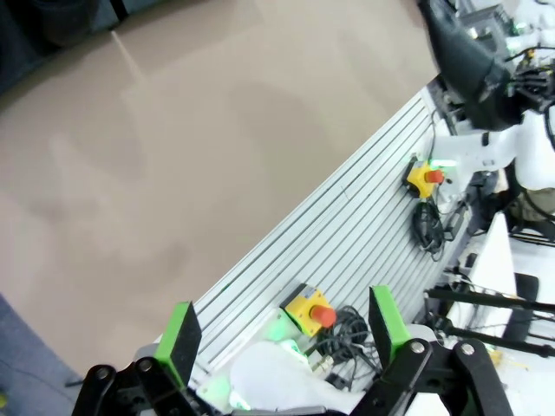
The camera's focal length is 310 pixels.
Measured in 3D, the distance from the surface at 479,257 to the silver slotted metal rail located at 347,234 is 620 millimeters.
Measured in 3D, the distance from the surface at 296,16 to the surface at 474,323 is 1247 millimeters.
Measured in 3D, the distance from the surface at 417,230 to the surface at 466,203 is 337 millimeters.
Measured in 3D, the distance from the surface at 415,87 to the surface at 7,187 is 792 millimeters.
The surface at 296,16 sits 469 millimeters from the camera.
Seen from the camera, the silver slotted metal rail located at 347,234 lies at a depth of 727 millimeters.
